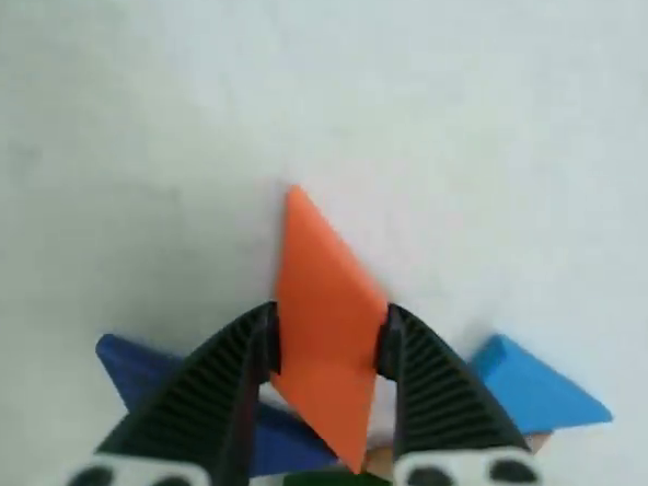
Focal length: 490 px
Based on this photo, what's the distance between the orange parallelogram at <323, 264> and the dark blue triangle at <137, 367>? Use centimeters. 5.0 centimeters
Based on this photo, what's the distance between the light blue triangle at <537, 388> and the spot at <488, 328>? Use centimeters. 1.7 centimeters
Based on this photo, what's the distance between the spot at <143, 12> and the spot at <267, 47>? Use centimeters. 2.5 centimeters
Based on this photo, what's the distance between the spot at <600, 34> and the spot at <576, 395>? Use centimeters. 8.1 centimeters
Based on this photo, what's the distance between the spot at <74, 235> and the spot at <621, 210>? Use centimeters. 12.4 centimeters
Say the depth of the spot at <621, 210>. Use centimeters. Roughly 10.8 centimeters.
